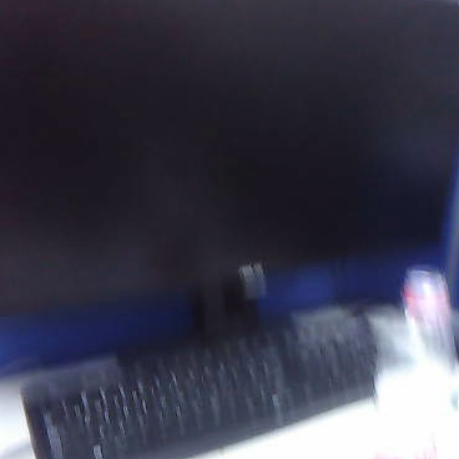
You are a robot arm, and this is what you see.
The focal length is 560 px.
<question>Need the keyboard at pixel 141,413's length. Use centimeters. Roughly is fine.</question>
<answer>That's around 41 cm.</answer>
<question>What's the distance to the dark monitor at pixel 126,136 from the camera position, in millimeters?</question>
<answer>Somewhere near 524 mm.</answer>
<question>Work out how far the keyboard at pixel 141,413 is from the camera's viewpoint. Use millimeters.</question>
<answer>Its depth is about 569 mm.</answer>
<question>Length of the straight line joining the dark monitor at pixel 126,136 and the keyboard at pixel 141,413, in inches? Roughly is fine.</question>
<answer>Estimated: 11 in.</answer>
